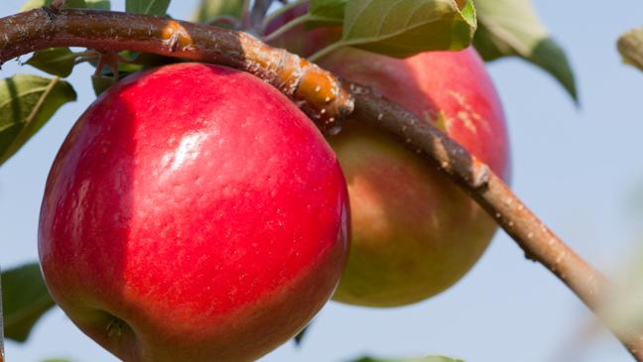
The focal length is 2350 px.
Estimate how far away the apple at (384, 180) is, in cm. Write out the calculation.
Endpoints: (337, 28), (339, 302)
Real span ≈ 7.4 cm
Span in the image = √((339 - 337)² + (302 - 28)²) = 274 px
Distance from the camera = focal length · real span / span in the image = 2350 · 7.4 / 274 = 63.5 cm
